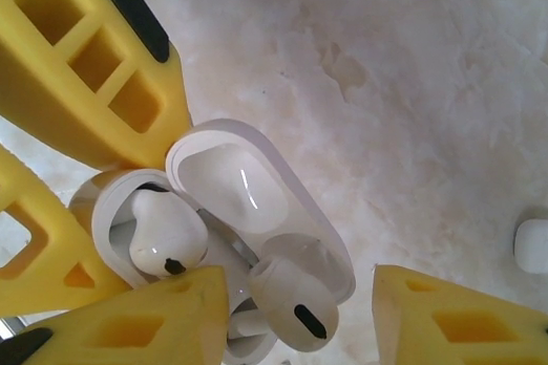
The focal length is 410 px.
In this shot, the vertical image direction of the charging case at pixel column 225, row 169 with respect to the earbud at pixel column 299, row 307 is up.
Horizontal side of the charging case at pixel column 225, row 169 where the fingertips appear: right
